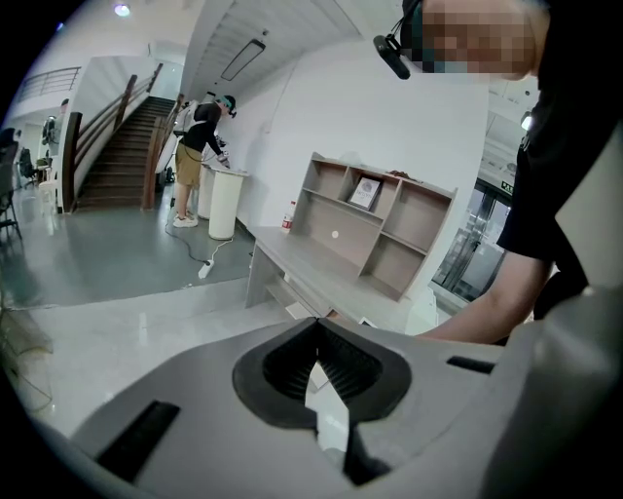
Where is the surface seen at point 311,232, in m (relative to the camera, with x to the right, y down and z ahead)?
(-0.005, -0.118, 1.122)

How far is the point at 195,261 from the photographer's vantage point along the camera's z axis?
0.994m

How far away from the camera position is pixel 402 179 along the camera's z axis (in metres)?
0.591

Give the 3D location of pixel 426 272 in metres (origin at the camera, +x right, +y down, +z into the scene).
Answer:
(0.605, 0.131, 0.661)

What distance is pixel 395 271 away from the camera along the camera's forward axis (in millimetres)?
763

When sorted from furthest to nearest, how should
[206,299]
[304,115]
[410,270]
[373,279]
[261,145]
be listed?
1. [261,145]
2. [304,115]
3. [206,299]
4. [373,279]
5. [410,270]

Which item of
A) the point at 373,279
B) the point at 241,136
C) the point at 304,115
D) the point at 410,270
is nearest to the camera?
the point at 410,270

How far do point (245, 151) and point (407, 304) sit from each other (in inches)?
95.39

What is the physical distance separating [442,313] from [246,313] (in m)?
3.086

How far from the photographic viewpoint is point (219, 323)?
0.912 m

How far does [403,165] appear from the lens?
26.91 inches

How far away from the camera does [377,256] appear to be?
0.824 meters

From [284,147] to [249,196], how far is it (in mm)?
754

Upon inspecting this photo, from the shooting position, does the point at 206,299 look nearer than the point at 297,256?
No

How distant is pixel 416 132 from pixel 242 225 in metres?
2.003

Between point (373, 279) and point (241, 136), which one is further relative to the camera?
point (241, 136)

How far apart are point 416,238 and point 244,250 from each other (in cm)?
142.9

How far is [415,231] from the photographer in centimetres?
68.5

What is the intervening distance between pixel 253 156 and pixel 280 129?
1.763 feet

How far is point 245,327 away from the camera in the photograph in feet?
3.171

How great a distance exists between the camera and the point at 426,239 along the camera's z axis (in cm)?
64.9

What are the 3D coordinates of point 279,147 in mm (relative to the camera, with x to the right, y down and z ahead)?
(-327, -1002, 1288)

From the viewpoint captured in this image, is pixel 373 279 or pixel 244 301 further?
pixel 244 301
